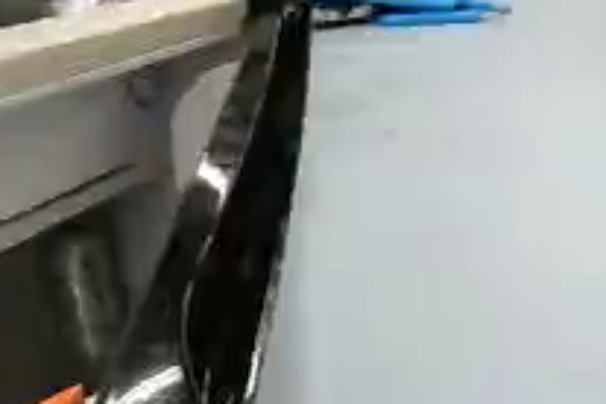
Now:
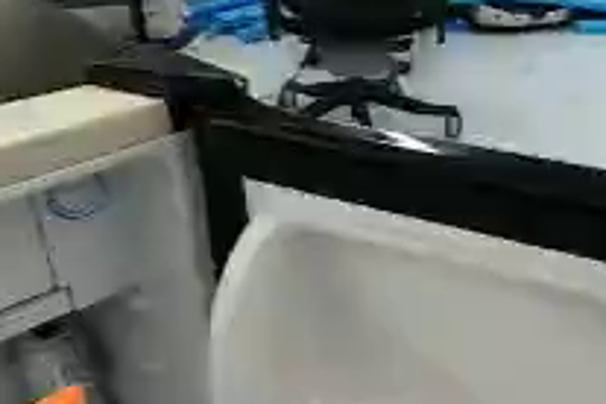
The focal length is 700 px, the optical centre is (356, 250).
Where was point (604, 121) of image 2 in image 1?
[419, 97]
